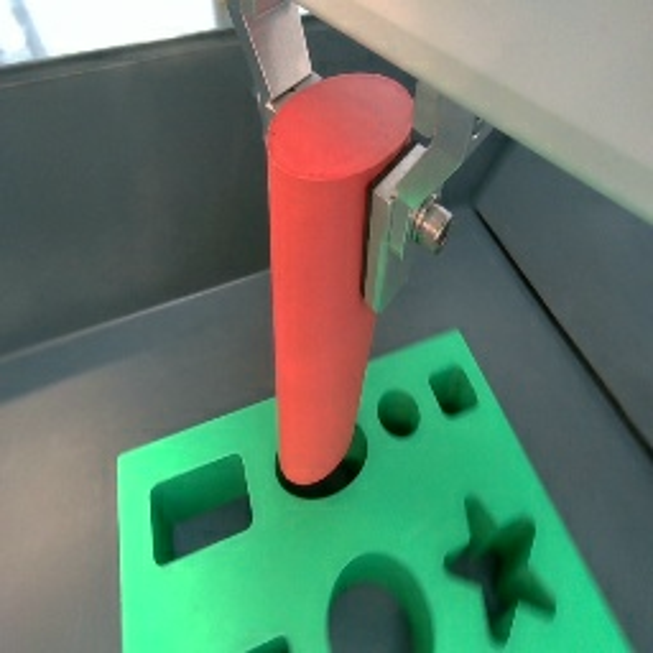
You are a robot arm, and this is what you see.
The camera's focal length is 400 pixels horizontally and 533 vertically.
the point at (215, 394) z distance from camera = 30.6 centimeters.
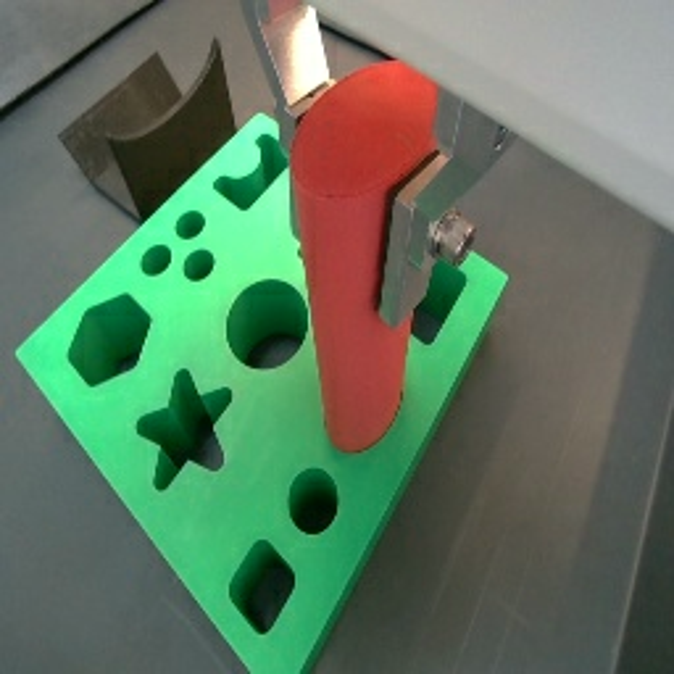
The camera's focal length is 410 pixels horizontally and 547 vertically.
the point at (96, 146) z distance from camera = 38.6 centimeters.
